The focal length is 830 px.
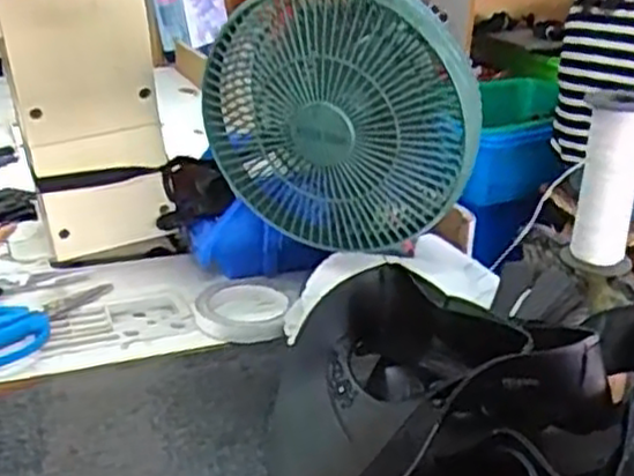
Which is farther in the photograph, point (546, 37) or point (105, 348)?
point (546, 37)

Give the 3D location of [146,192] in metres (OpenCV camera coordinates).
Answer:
(-0.180, -0.048, 0.882)

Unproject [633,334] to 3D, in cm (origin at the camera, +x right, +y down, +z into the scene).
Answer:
(22.8, 6.9, 58.6)

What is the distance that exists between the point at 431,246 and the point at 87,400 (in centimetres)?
36.0

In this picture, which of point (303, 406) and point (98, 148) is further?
point (98, 148)

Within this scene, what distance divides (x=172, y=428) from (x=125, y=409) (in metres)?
0.049

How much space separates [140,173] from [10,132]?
511 millimetres

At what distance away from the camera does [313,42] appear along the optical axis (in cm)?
69.2

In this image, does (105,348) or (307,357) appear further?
(105,348)

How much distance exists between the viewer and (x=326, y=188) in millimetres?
721

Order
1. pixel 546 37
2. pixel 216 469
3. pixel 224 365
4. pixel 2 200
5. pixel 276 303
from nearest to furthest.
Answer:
1. pixel 216 469
2. pixel 224 365
3. pixel 276 303
4. pixel 2 200
5. pixel 546 37

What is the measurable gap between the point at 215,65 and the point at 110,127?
183mm

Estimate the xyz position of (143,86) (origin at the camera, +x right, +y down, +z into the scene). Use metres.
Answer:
(-0.172, -0.151, 0.831)

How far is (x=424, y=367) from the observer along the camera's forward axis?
0.619 meters

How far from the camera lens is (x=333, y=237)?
74.5 cm

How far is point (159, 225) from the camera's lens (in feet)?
2.962

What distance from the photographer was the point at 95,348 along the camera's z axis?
74.3 cm

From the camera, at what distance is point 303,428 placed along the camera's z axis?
1.889ft

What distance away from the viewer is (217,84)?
2.430 ft

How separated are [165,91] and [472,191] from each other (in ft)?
2.368

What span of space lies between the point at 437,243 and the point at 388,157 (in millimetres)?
179

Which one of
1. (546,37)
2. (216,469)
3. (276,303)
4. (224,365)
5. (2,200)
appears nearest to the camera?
(216,469)

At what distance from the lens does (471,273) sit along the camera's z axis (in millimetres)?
811
